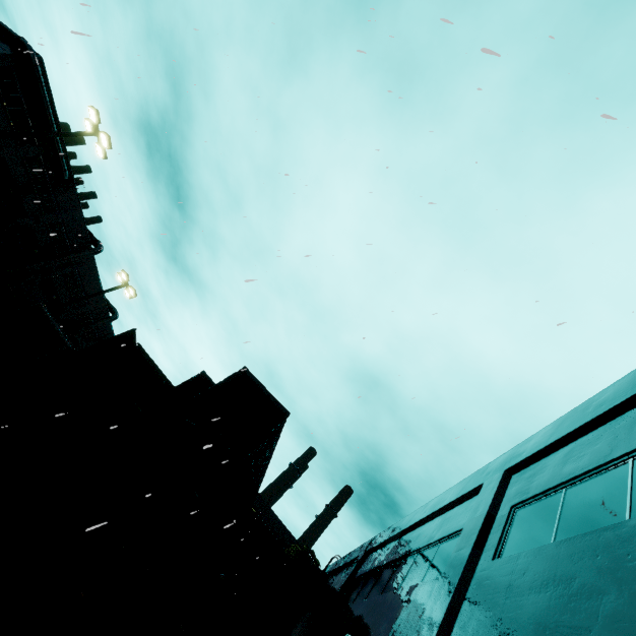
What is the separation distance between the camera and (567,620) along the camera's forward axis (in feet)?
14.0

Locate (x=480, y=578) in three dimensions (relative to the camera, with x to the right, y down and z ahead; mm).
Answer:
(3284, 5314, 6630)

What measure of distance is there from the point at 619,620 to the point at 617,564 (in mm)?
743

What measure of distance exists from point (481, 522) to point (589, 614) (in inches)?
158

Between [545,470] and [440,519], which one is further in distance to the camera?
[440,519]

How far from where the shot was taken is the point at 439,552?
9.64m

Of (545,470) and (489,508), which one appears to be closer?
(545,470)

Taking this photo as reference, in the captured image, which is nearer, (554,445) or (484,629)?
(484,629)

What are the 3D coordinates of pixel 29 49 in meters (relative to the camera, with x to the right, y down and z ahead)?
(-26.42, -24.55, 29.70)

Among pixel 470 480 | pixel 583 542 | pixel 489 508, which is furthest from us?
pixel 470 480

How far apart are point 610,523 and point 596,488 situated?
0.99 m

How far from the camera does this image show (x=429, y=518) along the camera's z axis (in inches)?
470

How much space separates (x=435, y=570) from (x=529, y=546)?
3.84 metres

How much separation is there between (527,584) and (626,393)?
4.13 metres

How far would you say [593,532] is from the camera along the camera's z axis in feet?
16.3

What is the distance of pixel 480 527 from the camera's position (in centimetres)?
770

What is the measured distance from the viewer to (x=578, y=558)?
4.85m

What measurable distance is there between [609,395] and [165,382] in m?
11.5

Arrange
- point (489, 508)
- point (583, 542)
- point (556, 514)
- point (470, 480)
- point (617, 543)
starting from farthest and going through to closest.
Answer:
point (470, 480)
point (489, 508)
point (556, 514)
point (583, 542)
point (617, 543)

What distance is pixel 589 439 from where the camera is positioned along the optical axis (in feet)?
22.7

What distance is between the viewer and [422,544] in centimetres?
1094

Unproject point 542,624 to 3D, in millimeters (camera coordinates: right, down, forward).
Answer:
(3122, 4289, 4554)

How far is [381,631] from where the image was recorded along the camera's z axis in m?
8.73
